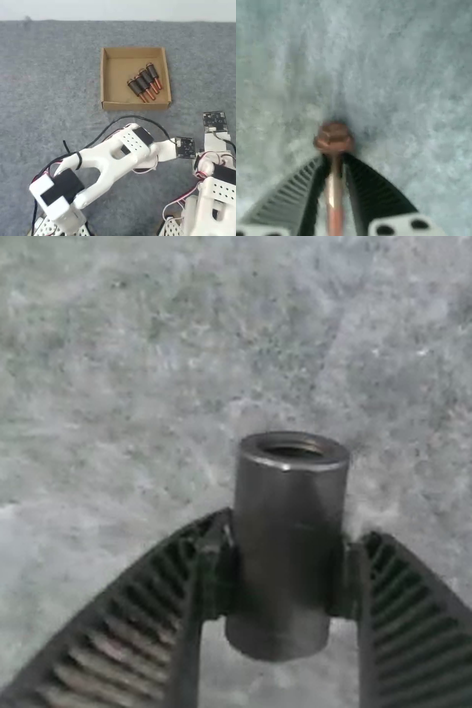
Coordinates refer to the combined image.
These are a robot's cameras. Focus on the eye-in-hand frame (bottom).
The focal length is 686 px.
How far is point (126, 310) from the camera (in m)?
0.139
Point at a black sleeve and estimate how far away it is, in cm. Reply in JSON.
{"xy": [291, 513], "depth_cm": 11.6}
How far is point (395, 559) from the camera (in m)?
0.117
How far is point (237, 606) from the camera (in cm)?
12.3
